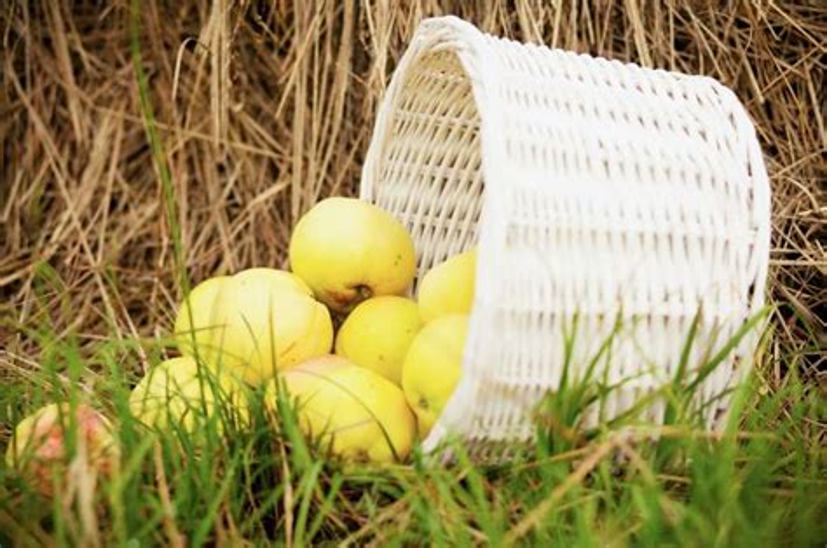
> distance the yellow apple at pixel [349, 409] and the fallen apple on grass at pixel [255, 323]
The distance is about 0.10 metres.
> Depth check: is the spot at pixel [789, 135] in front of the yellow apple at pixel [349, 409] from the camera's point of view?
nope
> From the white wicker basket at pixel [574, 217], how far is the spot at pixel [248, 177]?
Roughly 0.51 metres.
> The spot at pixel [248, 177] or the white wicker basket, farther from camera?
It's the spot at pixel [248, 177].
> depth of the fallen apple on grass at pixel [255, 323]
1.09 metres from the camera.
